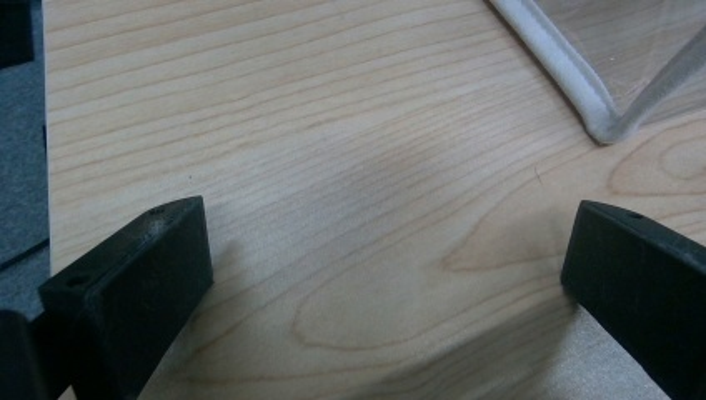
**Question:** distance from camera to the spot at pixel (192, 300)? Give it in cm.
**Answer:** 8.1 centimeters.

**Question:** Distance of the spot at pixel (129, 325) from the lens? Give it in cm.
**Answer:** 6.1 centimeters.

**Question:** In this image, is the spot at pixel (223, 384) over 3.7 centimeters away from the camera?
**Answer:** Yep.

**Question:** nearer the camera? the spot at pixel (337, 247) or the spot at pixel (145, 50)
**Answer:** The spot at pixel (337, 247).

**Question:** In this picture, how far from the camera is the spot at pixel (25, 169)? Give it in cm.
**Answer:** 77.0 centimeters.

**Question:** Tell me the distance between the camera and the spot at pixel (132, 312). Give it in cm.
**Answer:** 6.2 centimeters.

